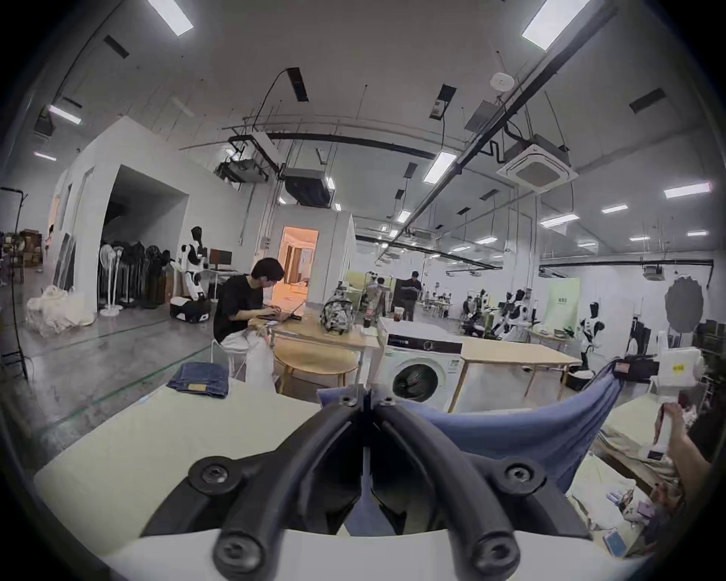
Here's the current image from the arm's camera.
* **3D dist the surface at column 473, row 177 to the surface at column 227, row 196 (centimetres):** 763.8
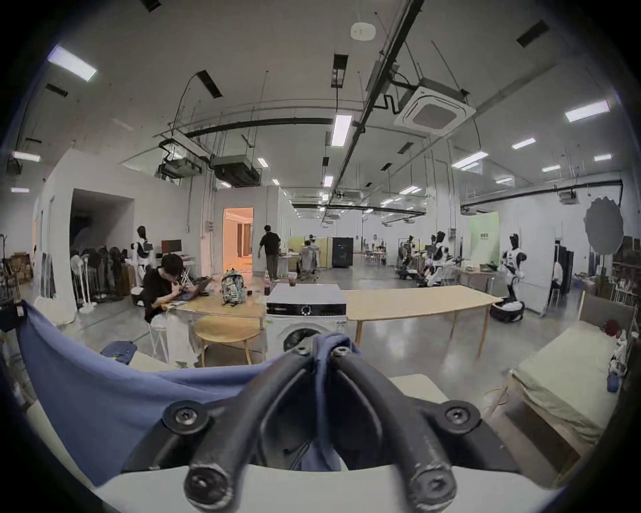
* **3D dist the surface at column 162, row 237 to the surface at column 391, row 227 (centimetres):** 824.4
